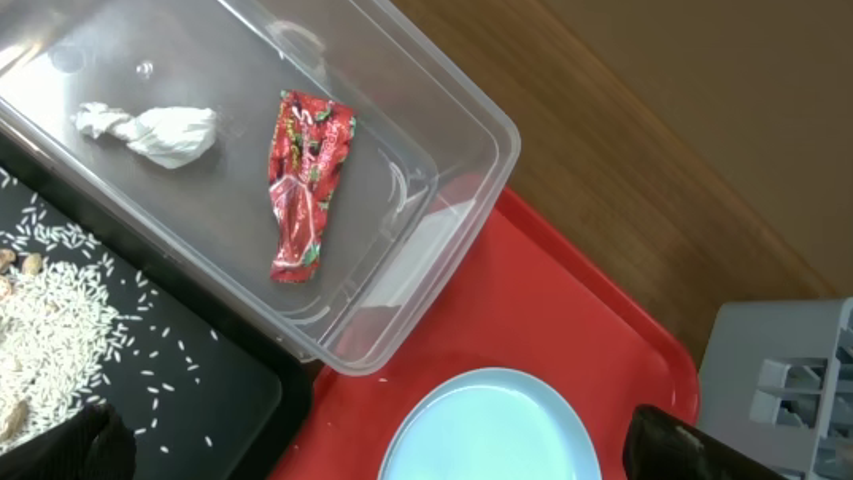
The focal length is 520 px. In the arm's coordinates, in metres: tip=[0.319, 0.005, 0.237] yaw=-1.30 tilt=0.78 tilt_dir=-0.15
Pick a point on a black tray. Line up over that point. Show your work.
Black tray: at (245, 407)
Where the gripper would land: (227, 391)
Error right in the image ≈ 0.012 m
Error up in the image ≈ -0.010 m
Image right, in the arm's axes = (cos(yaw), sin(yaw)) = (cos(-1.30), sin(-1.30)) = (0.267, -0.964)
Image up, in the arm's axes = (-sin(yaw), cos(yaw)) = (0.964, 0.267)
Move = error right × image right + error up × image up = 0.012 × (0.267, -0.964) + (-0.010) × (0.964, 0.267) = (-0.006, -0.014) m
Target = tip + move = (0.319, 0.005) + (-0.006, -0.014) = (0.313, -0.009) m
Distance to move = √((-0.006)² + (-0.014)²) = 0.015 m
Lined up already (within 0.02 m)? 0.015 < 0.02, so yes
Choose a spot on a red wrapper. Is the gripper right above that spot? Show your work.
Red wrapper: at (316, 123)
Where the gripper would land: (227, 391)
Error right in the image ≈ 0.046 m
Error up in the image ≈ 0.182 m
Image right, in the arm's axes = (cos(yaw), sin(yaw)) = (cos(-1.30), sin(-1.30)) = (0.267, -0.964)
Image up, in the arm's axes = (-sin(yaw), cos(yaw)) = (0.964, 0.267)
Move = error right × image right + error up × image up = 0.046 × (0.267, -0.964) + 0.182 × (0.964, 0.267) = (0.188, 0.004) m
Target = tip + move = (0.319, 0.005) + (0.188, 0.004) = (0.507, 0.009) m
Distance to move = √(0.188² + 0.004²) = 0.188 m
Lined up (within 0.02 m)? 0.188 ≥ 0.02, so no
